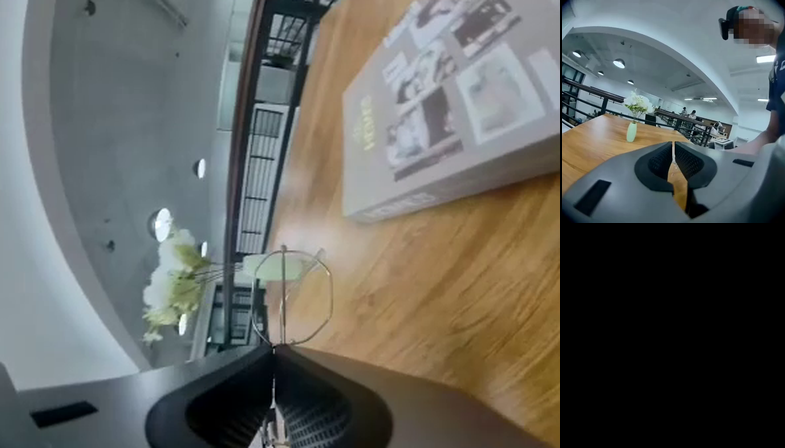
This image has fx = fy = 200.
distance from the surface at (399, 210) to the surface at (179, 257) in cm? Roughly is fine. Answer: ~30cm
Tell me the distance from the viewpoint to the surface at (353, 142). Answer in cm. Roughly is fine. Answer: The depth is 21cm.
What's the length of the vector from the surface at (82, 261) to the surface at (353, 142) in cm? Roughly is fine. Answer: The distance is about 185cm.
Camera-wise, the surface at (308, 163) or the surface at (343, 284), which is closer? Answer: Should be the surface at (343, 284).
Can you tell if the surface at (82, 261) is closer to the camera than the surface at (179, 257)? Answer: No.
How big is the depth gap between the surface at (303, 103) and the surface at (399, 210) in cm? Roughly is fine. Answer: Depth difference is 45cm.
